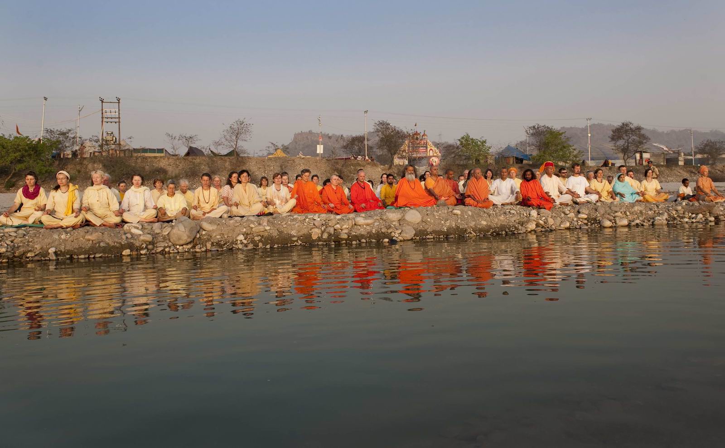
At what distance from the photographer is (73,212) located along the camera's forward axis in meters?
11.5

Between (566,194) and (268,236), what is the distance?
818cm

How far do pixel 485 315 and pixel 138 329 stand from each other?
264cm

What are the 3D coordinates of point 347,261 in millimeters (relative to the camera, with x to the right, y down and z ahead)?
(-230, 567, 8586)

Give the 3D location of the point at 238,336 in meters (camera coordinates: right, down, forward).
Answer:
(-0.88, 0.79, 3.98)

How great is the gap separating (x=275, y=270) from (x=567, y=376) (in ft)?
17.6

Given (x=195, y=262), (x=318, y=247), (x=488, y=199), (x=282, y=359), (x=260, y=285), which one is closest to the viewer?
(x=282, y=359)

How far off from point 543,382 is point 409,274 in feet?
12.9

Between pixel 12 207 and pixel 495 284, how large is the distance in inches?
409

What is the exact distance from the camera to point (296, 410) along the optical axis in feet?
8.68

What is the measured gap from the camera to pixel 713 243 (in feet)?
30.3

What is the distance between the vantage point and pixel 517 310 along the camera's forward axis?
4473 mm

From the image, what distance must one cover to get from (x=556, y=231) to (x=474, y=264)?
6.42 metres

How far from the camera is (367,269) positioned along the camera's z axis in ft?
24.5

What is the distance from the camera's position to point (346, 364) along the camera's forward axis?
328 centimetres

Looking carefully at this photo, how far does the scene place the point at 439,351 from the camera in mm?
3467

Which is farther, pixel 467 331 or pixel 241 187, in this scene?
pixel 241 187

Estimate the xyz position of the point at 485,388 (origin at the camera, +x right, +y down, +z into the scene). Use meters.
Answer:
(0.61, 0.82, 2.83)

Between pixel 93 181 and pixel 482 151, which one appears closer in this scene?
pixel 93 181

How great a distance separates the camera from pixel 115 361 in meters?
3.49

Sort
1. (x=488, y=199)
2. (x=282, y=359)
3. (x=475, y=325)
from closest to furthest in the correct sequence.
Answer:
1. (x=282, y=359)
2. (x=475, y=325)
3. (x=488, y=199)

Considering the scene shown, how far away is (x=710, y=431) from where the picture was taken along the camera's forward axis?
7.48 ft
